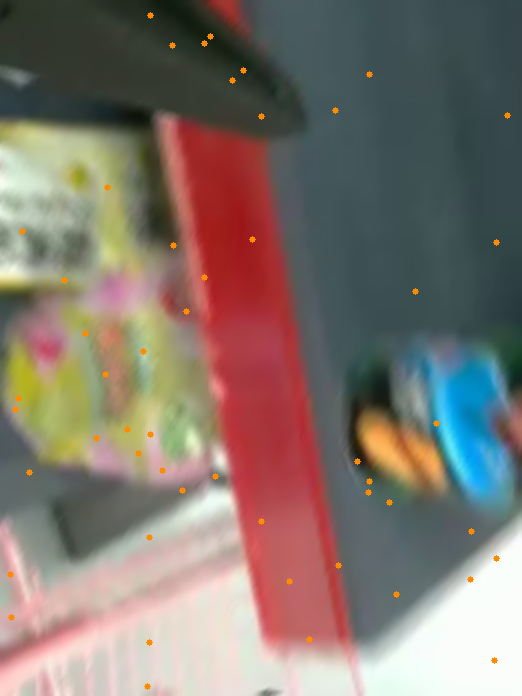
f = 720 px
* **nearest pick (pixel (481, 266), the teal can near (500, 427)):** teal can near (500, 427)
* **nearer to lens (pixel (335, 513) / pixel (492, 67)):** pixel (335, 513)
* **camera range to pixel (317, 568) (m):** 0.304
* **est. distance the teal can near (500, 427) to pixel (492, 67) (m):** 0.258
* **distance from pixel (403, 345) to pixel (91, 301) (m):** 0.317
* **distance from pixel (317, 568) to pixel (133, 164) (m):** 0.510
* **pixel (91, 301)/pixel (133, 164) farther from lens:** pixel (133, 164)
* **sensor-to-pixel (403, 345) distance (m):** 0.329
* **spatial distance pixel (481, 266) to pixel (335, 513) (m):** 0.171
